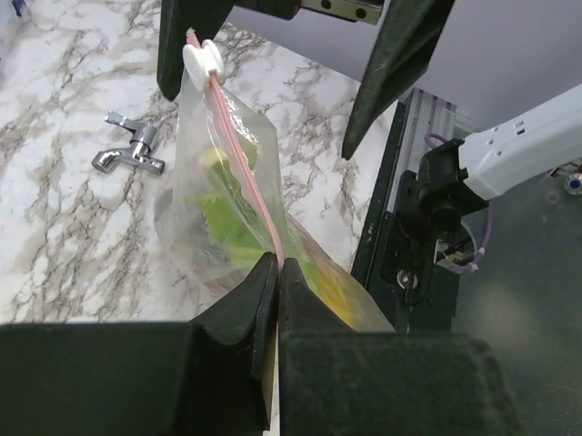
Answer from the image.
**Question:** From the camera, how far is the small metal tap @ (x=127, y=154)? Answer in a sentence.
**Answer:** The camera is 45.4 cm from the small metal tap @ (x=127, y=154).

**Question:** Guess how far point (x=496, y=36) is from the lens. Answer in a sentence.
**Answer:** Point (x=496, y=36) sits about 56.7 cm away.

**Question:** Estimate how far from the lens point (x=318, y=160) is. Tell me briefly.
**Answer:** Estimated at 55.1 cm.

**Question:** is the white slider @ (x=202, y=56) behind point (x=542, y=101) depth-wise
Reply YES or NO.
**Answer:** NO

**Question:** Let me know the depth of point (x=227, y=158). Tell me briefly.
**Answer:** Maybe 14.8 cm.

